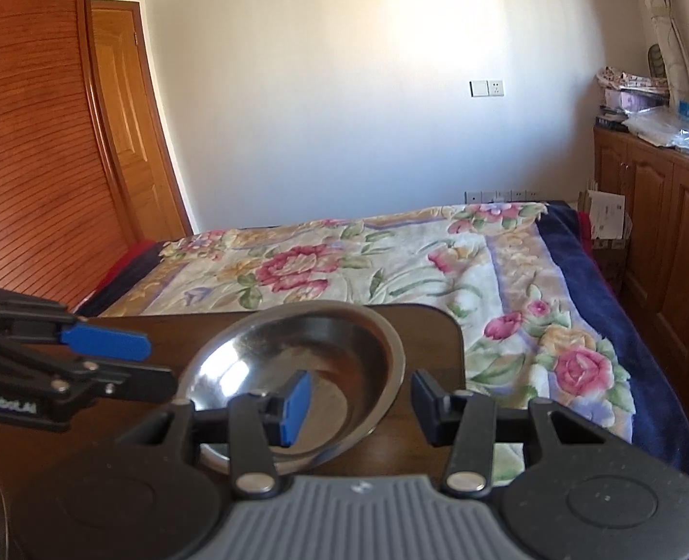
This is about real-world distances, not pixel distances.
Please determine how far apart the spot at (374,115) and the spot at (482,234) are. About 3.6 ft
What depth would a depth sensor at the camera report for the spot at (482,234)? About 3.2 ft
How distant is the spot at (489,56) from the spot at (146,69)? About 6.7 ft
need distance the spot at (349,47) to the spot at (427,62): About 1.4 ft
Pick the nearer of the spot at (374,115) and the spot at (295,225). The spot at (295,225)
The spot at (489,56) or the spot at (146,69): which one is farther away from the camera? The spot at (146,69)
